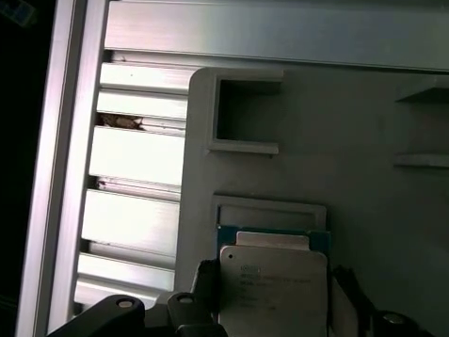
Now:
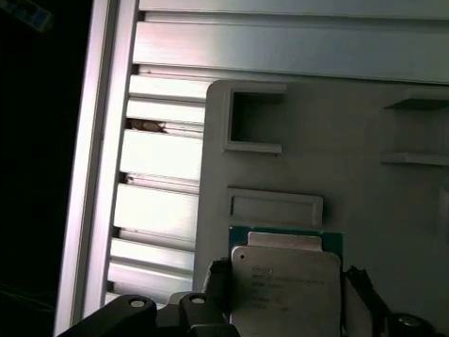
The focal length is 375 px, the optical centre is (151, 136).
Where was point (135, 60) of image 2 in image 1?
[107, 46]
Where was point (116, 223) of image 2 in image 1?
[84, 235]
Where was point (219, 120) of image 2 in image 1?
[204, 113]
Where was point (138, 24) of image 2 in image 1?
[112, 3]
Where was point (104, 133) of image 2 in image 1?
[72, 129]
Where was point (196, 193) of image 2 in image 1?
[176, 200]
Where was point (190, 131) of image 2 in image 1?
[171, 128]
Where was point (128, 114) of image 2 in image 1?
[99, 108]
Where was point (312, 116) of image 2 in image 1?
[313, 110]
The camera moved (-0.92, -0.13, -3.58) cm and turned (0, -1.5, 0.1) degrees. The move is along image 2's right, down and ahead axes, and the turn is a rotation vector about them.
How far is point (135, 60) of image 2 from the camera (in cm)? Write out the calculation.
In image 1: (107, 46)
Lens distortion: small
With the camera's turn undone = (107, 46) rotated by (0, 1.5, -0.1) degrees = (117, 46)
Disparity in x = 117 − 135 = -18 px
Pixels from centre = 117 − 151 = -34 px
Depth = (focal length × move right − pixels from centre × move ahead) / disparity = (375 × (-0.92) − (-34) × (-3.58)) / (-18) = (-345 − 121.72) / (-18) = -466.72 / (-18) = 25.9 cm
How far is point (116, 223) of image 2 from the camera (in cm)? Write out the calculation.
In image 1: (84, 235)
Lens distortion: small
With the camera's turn undone = (84, 235) rotated by (0, 1.5, -0.1) degrees = (94, 235)
Disparity in x = 94 − 116 = -22 px
Pixels from centre = 94 − 151 = -57 px
Depth = (focal length × move right − pixels from centre × move ahead) / disparity = (375 × (-0.92) − (-57) × (-3.58)) / (-22) = (-345 − 204.06) / (-22) = -549.06 / (-22) = 25.0 cm
